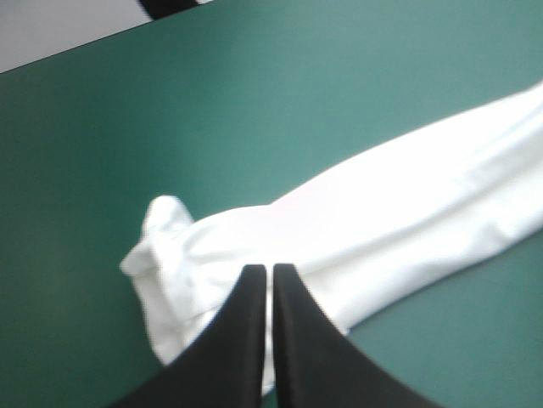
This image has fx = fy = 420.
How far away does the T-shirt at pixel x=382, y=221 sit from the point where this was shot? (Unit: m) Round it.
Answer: It's about 0.36 metres away.
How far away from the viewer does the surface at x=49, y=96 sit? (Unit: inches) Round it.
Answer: Roughly 19 inches from the viewpoint.
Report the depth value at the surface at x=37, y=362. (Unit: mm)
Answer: 338 millimetres.
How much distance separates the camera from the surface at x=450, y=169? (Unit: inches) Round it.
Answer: I'd say 15 inches.
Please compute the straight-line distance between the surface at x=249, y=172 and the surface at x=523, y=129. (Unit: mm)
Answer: Just about 255 millimetres.
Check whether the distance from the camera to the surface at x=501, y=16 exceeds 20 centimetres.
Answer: Yes.
